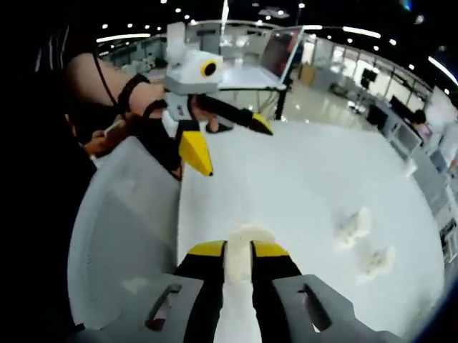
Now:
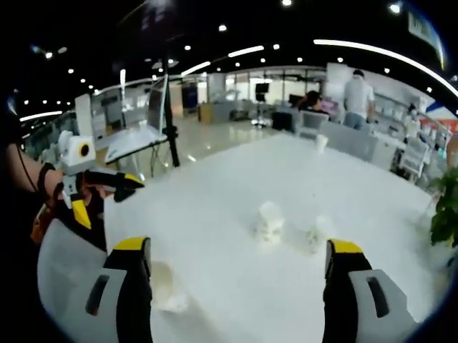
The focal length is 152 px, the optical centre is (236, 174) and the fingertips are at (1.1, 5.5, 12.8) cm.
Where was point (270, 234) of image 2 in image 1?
[352, 238]
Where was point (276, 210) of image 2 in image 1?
[369, 219]
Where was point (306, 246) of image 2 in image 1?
[365, 264]
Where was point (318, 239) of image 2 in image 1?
[379, 264]
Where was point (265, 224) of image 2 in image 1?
[355, 228]
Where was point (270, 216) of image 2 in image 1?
[364, 225]
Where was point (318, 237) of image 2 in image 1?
[381, 262]
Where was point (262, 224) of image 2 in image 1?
[353, 227]
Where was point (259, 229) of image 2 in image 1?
[346, 229]
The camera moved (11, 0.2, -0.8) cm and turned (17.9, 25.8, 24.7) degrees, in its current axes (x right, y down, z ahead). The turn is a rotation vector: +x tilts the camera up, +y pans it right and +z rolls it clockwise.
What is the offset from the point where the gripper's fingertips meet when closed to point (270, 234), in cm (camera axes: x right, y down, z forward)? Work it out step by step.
Same point in image 1: (352, 238)
Lens distortion: too large to triangulate
Depth by eye ~ 28.0 cm
Right of the camera ~ 6.7 cm
Down from the camera ~ 11.9 cm
Offset = (right, down, depth) - fingertips = (6.7, 11.9, 28.0) - (1.1, 5.5, 12.8) = (5.6, 6.4, 15.2) cm
Between the fingers? no
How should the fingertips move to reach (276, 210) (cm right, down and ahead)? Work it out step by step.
Same point in image 1: (369, 219)
Lens distortion: too large to triangulate
Depth by eye ~ 28.6 cm
Right of the camera ~ 7.7 cm
Down from the camera ~ 7.1 cm
Offset = (right, down, depth) - fingertips = (7.7, 7.1, 28.6) - (1.1, 5.5, 12.8) = (6.6, 1.6, 15.8) cm
Between the fingers? no
